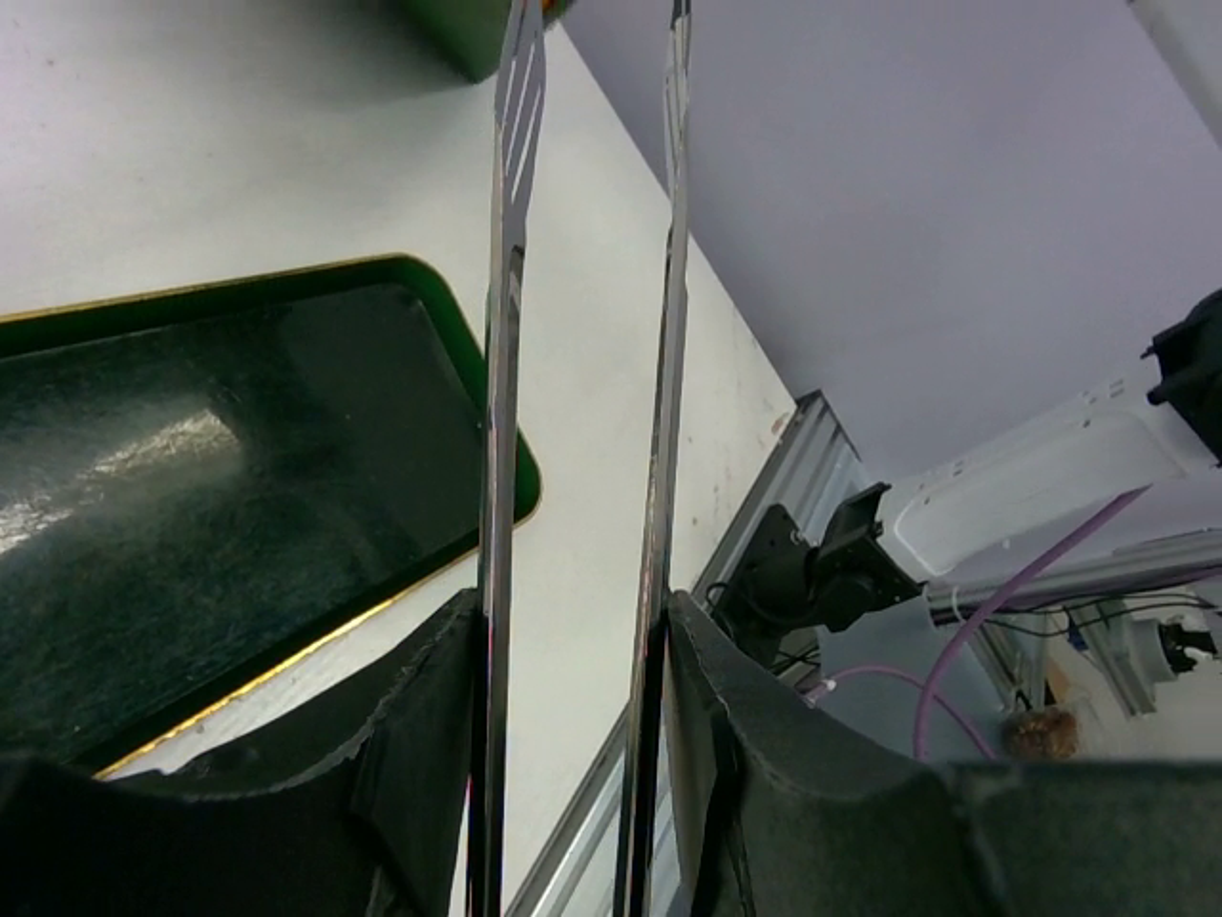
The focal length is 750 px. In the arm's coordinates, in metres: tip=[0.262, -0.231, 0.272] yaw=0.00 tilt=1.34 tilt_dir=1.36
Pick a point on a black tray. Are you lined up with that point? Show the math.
Black tray: pixel (239, 463)
Where the gripper would land if lowered straight down: (196, 699)
Offset right in the image ≈ -0.002 m
Offset up in the image ≈ 0.113 m
Image right, in the arm's axes = (cos(yaw), sin(yaw)) = (cos(0.00), sin(0.00)) = (1.000, 0.000)
Image up, in the arm's axes = (-sin(yaw), cos(yaw)) = (0.000, 1.000)
Move = offset right × image right + offset up × image up = -0.002 × (1.000, 0.000) + 0.113 × (0.000, 1.000) = (-0.002, 0.113) m
Target = tip + move = (0.262, -0.231) + (-0.002, 0.113) = (0.260, -0.118) m
Length of the move = √((-0.002)² + 0.113²) = 0.113 m
Lined up (within 0.02 m)? 0.113 ≥ 0.02, so no
